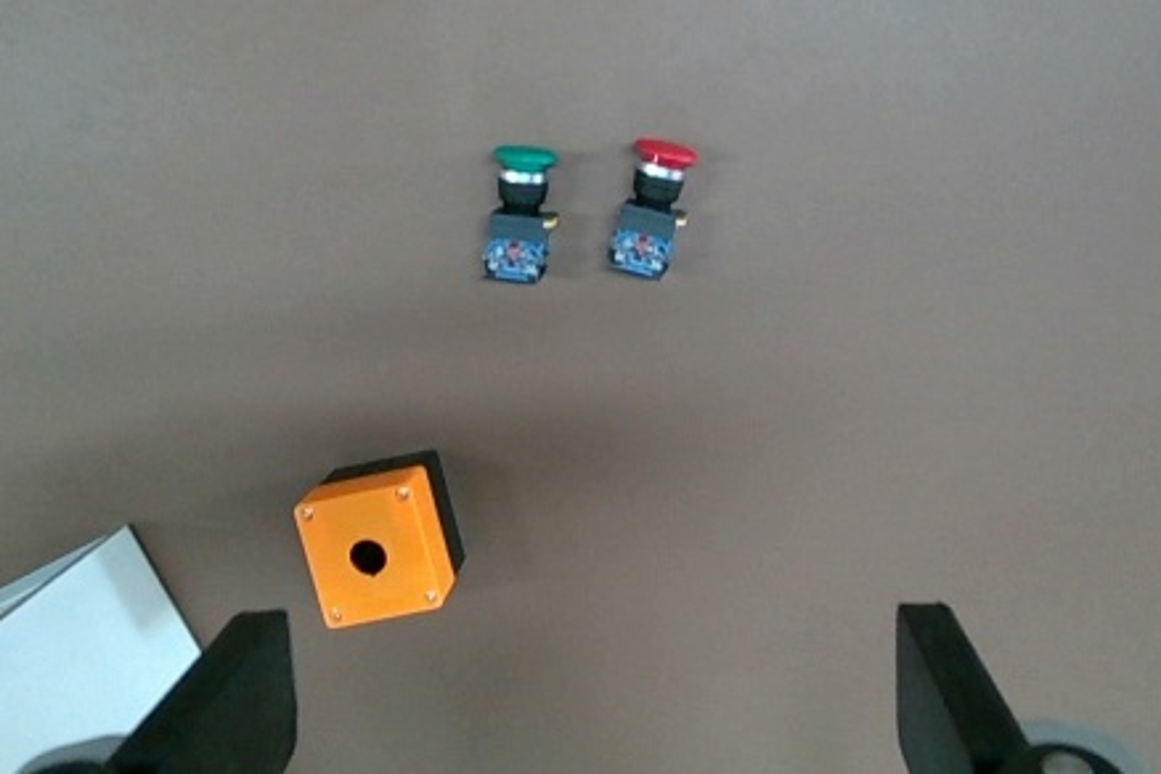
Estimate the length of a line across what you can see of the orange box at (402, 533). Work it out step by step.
Physical span ≈ 8.7 cm
Endpoints: (307, 558), (454, 521)
Span in the image = √((454 − 307)² + (558 − 521)²) = 152 px
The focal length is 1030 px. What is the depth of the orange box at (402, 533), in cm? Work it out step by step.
Depth = focal length × physical span / span in the image = 1030 × 8.7 / 152 = 59.0 cm
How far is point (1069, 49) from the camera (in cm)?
60.5
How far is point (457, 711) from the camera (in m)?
0.680
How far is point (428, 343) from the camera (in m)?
0.644
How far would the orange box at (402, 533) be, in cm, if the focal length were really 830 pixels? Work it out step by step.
Depth = focal length × physical span / span in the image = 830 × 8.7 / 152 = 47.5 cm
